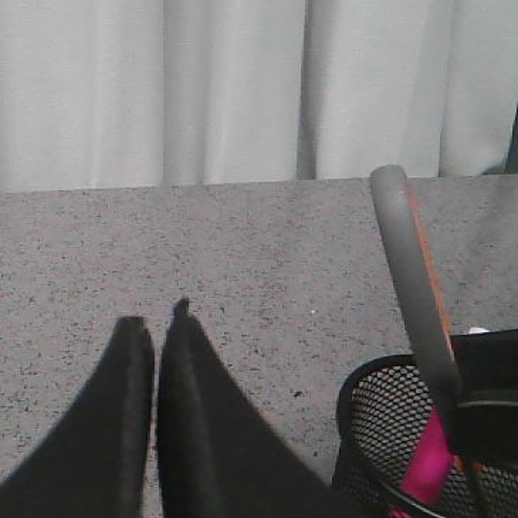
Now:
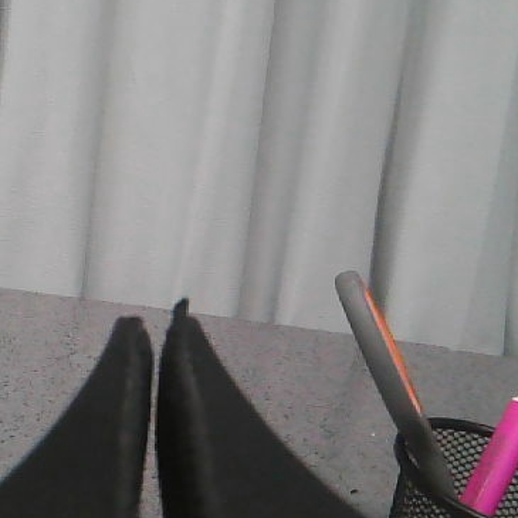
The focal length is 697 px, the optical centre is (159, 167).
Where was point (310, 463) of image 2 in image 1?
[250, 366]
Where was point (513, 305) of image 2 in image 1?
[446, 122]
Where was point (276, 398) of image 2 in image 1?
[210, 285]
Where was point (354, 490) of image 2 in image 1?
[297, 392]
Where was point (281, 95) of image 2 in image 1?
out of view
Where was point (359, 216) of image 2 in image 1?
[285, 57]
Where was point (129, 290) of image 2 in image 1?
[43, 173]
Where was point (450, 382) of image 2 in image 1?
hidden
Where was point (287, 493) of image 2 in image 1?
on the gripper
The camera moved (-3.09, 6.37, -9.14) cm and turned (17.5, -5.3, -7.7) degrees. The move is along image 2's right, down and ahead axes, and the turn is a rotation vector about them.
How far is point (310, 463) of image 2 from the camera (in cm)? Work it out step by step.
In image 1: (250, 366)
Lens distortion: small
Without the rotation = (250, 366) rotated by (-17.5, 5.3, 7.7) degrees = (288, 651)
Disparity in y = 651 - 463 = 188 px
Pixels from centre = 651 - 167 = 484 px
Depth = (focal length × move down - pixels from centre × move ahead) / disparity = (697 × 6.37 - 484 × (-9.14)) / 188 = (4439.89 - (-4423.76)) / 188 = 8863.65 / 188 = 47.1 cm
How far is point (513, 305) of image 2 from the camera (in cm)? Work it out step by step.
In image 1: (446, 122)
Lens distortion: too large to triangulate
Depth ≈ 76.5 cm
